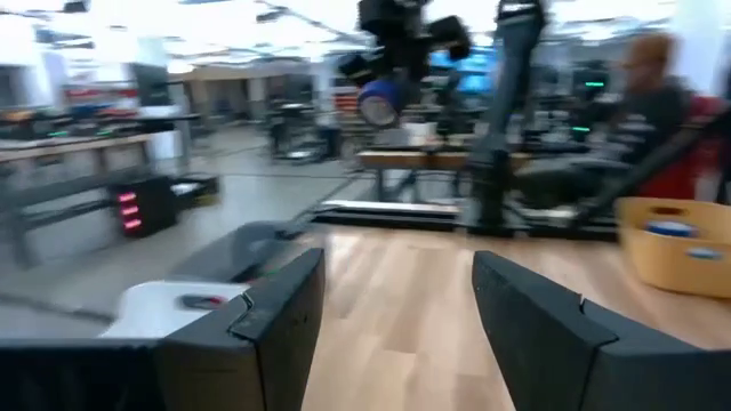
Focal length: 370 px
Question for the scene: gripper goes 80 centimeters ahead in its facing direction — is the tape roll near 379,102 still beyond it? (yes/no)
No.

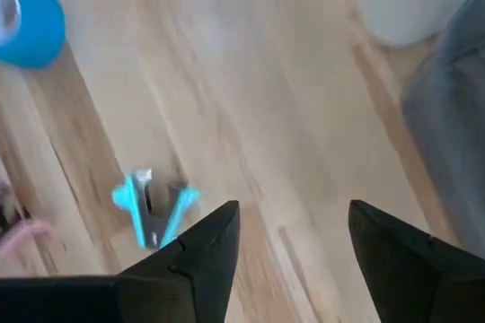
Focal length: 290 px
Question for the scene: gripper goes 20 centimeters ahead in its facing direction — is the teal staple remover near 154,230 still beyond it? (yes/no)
No.

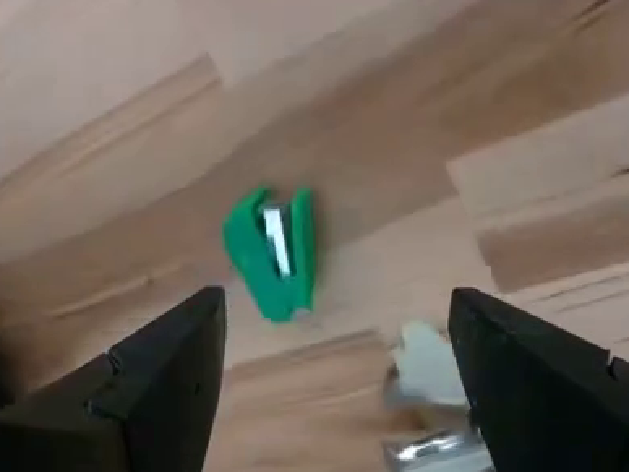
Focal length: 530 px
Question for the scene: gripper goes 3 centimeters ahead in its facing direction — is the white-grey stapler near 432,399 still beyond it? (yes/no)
Yes.

